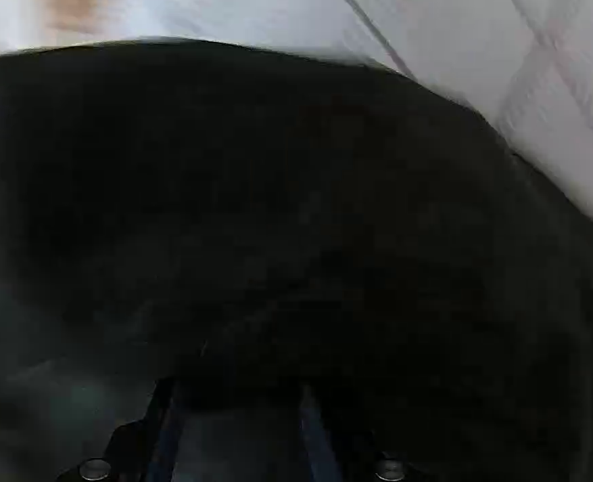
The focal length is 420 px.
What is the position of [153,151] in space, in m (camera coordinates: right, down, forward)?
(-0.044, -0.029, 0.123)

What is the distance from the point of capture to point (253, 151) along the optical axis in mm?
127

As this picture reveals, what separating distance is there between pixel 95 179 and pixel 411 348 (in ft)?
0.354

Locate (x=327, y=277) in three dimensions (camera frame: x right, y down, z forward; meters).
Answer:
(0.009, 0.010, 0.116)

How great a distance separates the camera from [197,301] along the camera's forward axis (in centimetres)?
11.4

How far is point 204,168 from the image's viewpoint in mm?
124

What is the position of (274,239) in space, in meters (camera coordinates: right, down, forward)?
(-0.006, 0.000, 0.119)

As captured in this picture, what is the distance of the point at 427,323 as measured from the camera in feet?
0.372

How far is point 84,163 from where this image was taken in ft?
0.393

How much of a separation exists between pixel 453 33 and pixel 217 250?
0.145m

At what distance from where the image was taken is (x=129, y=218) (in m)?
0.119

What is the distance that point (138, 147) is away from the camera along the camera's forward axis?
0.123 meters

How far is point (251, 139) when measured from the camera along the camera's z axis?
5.05 inches

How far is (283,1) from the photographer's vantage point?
18.0 cm
